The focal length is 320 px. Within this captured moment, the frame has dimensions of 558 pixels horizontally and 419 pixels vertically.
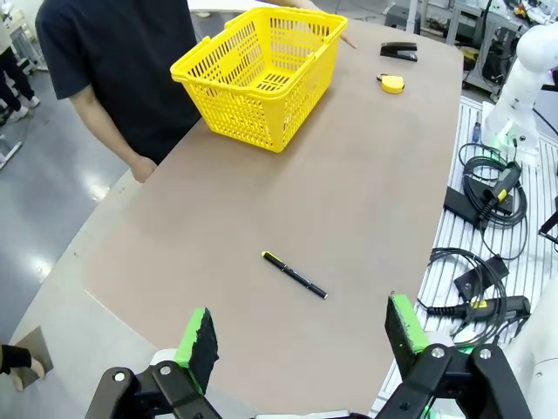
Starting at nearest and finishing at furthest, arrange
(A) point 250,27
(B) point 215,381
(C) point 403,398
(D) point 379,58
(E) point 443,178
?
(C) point 403,398, (B) point 215,381, (E) point 443,178, (A) point 250,27, (D) point 379,58

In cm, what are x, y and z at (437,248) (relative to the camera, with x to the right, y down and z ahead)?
(36.4, 8.2, 65.5)

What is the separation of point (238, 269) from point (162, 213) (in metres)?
0.206

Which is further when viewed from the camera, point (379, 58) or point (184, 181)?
point (379, 58)

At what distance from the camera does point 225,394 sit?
428 mm

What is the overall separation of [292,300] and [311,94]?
1.426 ft

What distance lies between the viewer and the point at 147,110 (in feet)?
2.557

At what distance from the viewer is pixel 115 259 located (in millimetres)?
566

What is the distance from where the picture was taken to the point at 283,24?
0.698 m

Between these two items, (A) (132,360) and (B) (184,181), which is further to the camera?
(A) (132,360)

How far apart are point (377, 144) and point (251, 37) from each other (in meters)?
0.414

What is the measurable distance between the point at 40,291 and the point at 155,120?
1.486 metres

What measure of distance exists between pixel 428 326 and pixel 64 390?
1689mm

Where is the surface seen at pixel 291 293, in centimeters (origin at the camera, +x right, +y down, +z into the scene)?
(2.3, 13.3, 50.6)

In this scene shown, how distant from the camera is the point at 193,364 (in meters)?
0.101

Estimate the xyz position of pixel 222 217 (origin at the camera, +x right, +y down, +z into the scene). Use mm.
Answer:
(-104, 10, 593)

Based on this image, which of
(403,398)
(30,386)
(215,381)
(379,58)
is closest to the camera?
(403,398)

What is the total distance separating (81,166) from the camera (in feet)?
6.780

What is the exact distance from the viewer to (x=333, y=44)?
618 mm

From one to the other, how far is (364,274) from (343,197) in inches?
6.21

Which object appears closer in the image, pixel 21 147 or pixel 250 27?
pixel 250 27

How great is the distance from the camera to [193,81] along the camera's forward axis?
1.760 ft

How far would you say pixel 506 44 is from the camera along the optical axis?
1.987m
